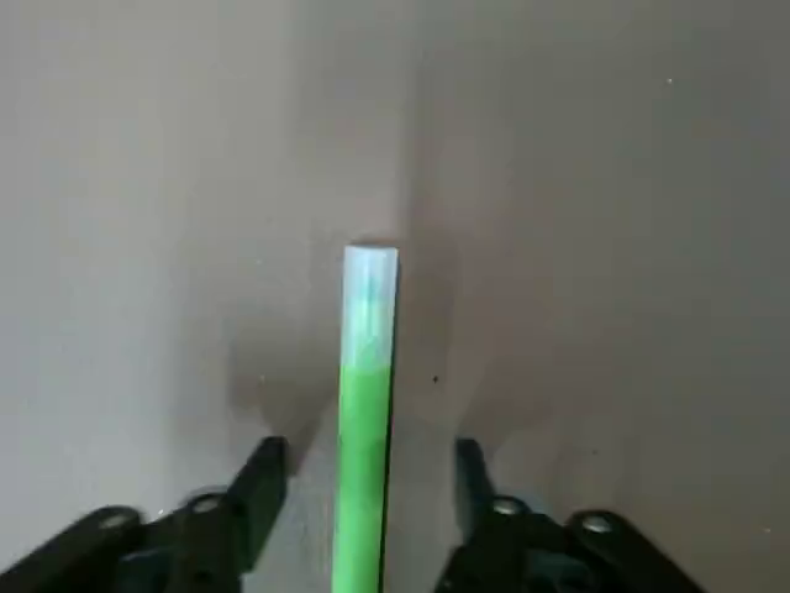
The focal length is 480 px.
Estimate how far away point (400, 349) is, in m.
0.147
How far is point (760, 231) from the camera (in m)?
0.136
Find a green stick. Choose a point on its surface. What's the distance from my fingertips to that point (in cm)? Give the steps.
Where the fingertips would meet: at (371, 458), depth ≈ 15.6 cm
Green stick: at (372, 266), depth ≈ 13.8 cm
Forward = object depth − fingertip depth = 13.8 − 15.6 = -1.8 cm
Right of the fingertips ≈ 0.1 cm
Down from the fingertips ≈ -6.1 cm
Total distance = √(forward² + right² + down²) = √((-1.8)² + 0.1² + (-6.1)²) = 6.4 cm
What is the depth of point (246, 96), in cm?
13.6
